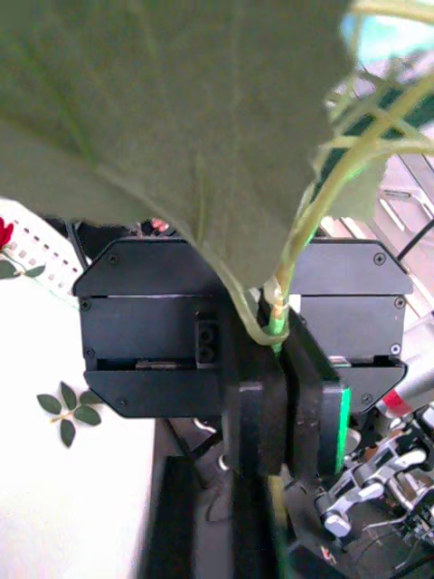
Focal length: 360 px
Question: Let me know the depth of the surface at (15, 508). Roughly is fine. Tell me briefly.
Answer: Estimated at 39 centimeters.

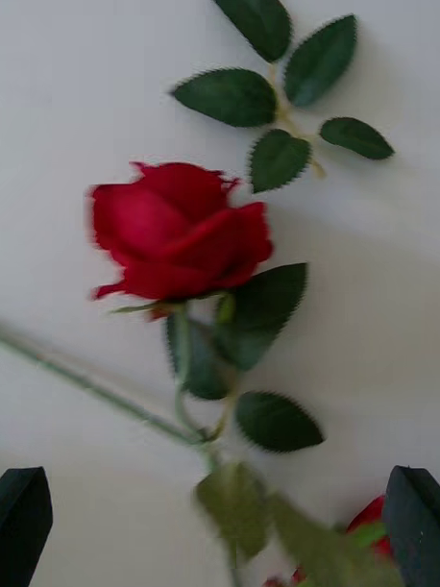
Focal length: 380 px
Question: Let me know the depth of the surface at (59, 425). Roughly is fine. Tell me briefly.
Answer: Estimated at 22 centimeters.

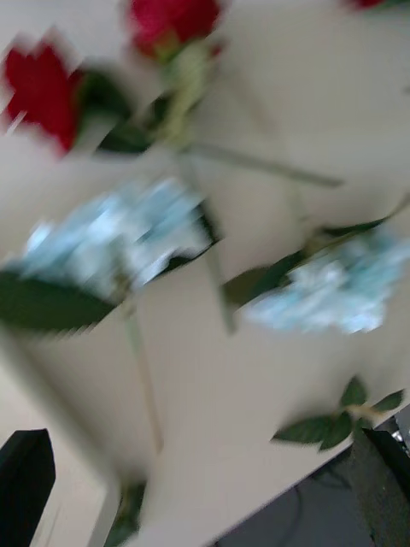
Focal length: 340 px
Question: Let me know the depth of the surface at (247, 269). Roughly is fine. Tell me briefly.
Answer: Estimated at 37 centimeters.

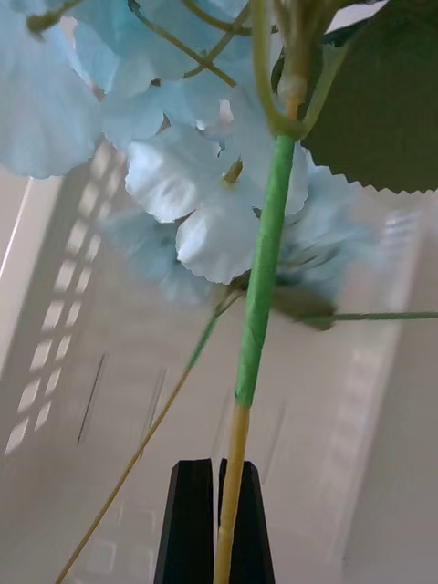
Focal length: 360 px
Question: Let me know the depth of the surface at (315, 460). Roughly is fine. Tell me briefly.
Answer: Estimated at 31 centimeters.

